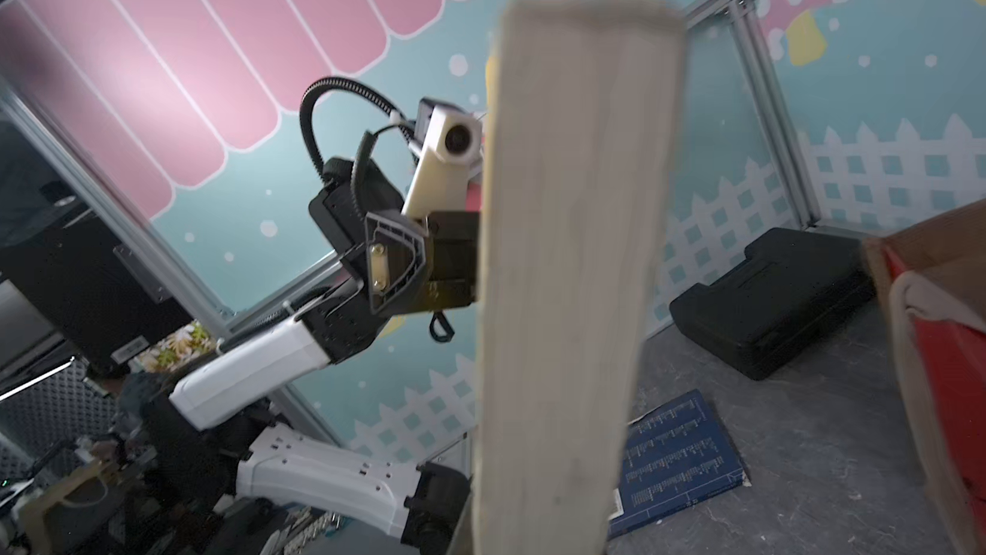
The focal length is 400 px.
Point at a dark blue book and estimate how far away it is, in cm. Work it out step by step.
Location: (679, 460)
Edge pixels: (640, 417), (679, 510)
Apparent size = √((679 - 640)² + (510 - 417)²) = 101 px
Actual size ≈ 12.5 cm
Distance from the camera = focal length × actual size / apparent size = 400 × 12.5 / 101 = 49.5 cm
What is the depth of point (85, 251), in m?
0.694
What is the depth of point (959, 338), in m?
0.201
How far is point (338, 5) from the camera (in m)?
0.619
